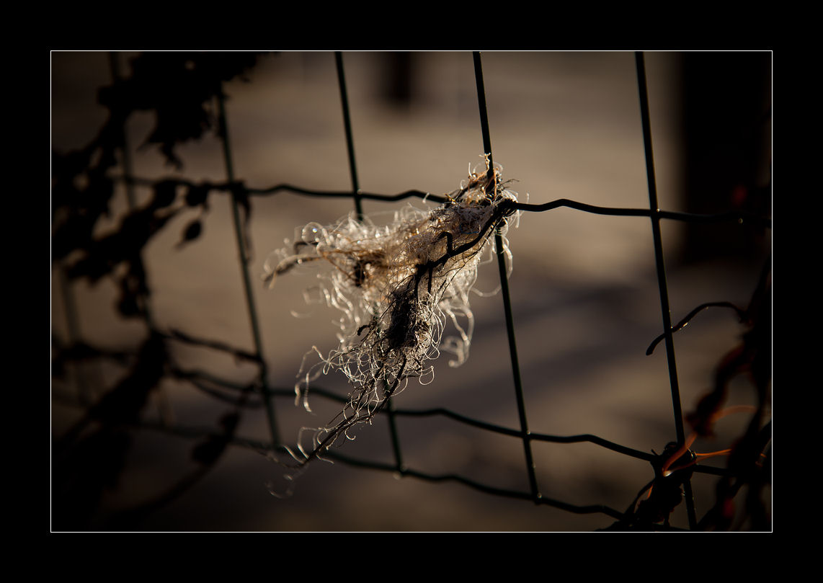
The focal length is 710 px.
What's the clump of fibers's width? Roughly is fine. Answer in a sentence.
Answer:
It measures about 0.07 metres.
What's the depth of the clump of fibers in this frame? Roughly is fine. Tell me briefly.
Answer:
Estimated at 0.24 metres.
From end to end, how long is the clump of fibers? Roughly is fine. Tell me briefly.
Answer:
around 0.12 metres
